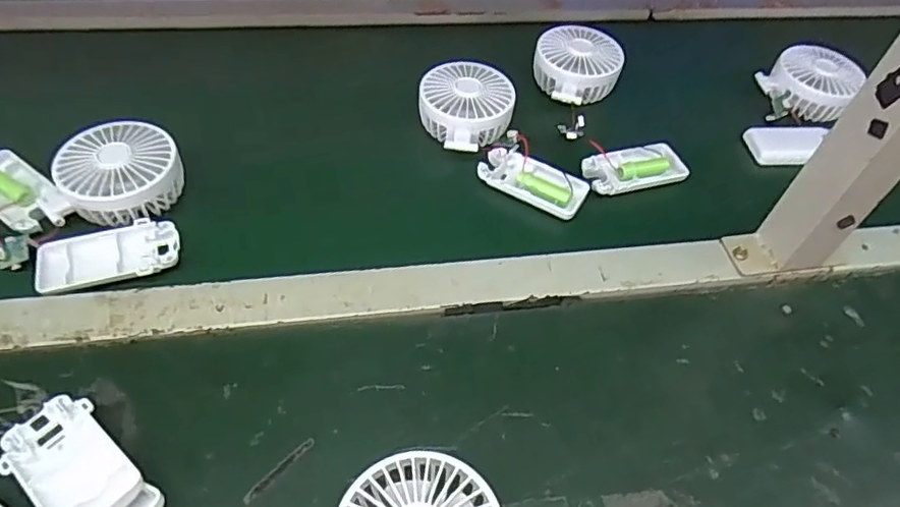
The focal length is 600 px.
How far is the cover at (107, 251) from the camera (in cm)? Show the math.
Opposite edges: (35, 269), (180, 240)
Actual span ~ 11.1 cm
Apparent span = sqrt((180 - 35)**2 + (269 - 240)**2) = 148 px
Depth = focal length * actual span / apparent span = 600 * 11.1 / 148 = 45.0 cm
